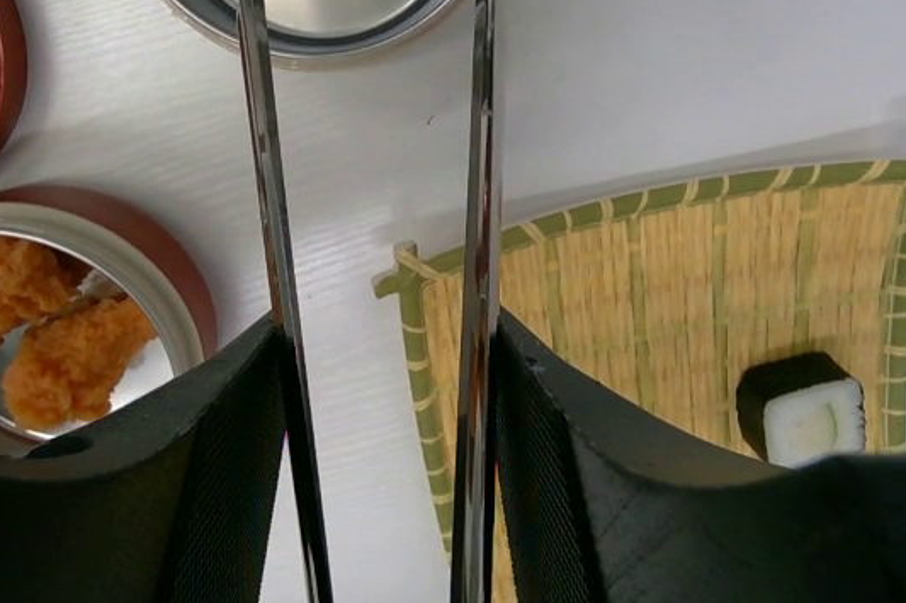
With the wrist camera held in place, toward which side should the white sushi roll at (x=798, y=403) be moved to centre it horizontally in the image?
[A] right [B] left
[B] left
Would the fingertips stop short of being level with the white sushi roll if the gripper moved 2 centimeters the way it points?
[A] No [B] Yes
[B] Yes
